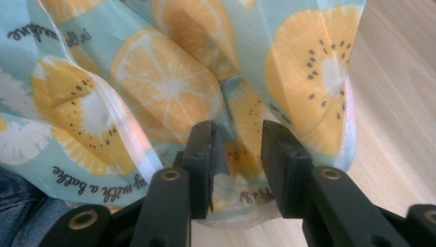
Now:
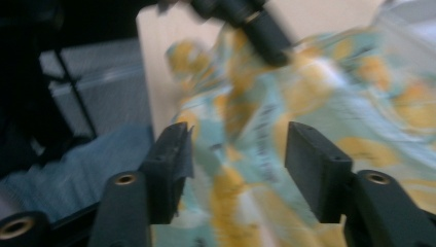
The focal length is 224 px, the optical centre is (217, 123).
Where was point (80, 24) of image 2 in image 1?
out of view
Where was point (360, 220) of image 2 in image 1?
on the gripper
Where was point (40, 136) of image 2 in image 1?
out of view
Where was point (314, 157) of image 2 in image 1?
on the gripper
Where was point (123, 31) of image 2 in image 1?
out of view
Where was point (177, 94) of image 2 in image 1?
out of view
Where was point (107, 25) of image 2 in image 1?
out of view
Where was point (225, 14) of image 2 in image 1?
moved
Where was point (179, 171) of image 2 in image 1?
on the gripper
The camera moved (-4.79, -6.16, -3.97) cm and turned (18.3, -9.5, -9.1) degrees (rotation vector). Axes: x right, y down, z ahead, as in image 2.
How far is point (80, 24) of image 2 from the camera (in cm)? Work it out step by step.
Match in image 1: out of view, so can't triangulate
Depth by eye ~ 118.5 cm
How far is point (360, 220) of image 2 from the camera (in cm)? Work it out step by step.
Match in image 1: it moves with the camera, so can't triangulate
Depth by eye ~ 6.4 cm
